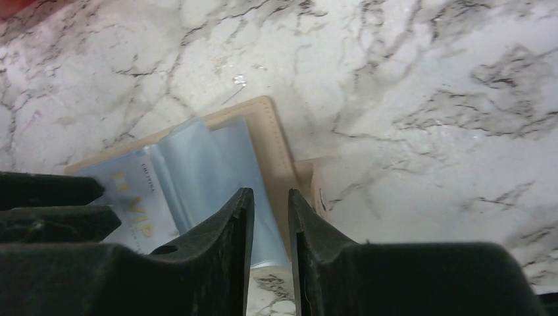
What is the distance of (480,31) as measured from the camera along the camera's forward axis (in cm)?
13.1

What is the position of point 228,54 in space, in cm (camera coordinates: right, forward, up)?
(-2.9, 15.8, 5.8)

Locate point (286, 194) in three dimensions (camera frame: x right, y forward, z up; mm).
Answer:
(3, 168, -21)

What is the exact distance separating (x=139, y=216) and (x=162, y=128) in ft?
0.19

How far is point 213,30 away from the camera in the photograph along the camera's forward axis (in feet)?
0.51

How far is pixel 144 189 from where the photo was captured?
178mm

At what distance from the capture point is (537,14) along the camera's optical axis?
0.13 metres

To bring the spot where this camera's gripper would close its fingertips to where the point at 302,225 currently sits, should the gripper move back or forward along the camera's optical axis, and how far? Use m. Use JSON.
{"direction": "back", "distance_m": 0.055}

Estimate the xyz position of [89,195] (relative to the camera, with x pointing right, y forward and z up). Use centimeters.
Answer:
(-11.9, 17.7, -2.3)

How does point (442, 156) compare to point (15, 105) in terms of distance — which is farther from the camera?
point (15, 105)

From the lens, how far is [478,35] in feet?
0.43

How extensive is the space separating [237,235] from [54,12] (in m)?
0.18

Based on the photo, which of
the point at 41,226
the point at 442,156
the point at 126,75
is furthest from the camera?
the point at 126,75

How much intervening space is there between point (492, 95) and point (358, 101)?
2.49 inches

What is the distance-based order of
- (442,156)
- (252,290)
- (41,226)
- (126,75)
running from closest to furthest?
1. (41,226)
2. (442,156)
3. (126,75)
4. (252,290)

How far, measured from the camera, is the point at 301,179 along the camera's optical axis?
16.7 centimetres

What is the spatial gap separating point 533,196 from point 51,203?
0.26 meters

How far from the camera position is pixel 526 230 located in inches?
5.85

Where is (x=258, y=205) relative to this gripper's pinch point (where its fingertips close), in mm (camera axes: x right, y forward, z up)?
(-8, 20, -8)

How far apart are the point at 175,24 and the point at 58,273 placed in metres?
0.16

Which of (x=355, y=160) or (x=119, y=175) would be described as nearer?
(x=355, y=160)

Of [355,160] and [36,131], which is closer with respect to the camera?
[355,160]

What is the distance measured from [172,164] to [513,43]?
18.6 cm

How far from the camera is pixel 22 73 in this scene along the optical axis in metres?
0.19

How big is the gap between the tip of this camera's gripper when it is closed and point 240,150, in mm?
34

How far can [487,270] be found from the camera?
0.03m

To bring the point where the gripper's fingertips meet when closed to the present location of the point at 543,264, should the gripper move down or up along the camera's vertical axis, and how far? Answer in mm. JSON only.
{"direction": "down", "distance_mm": 37}
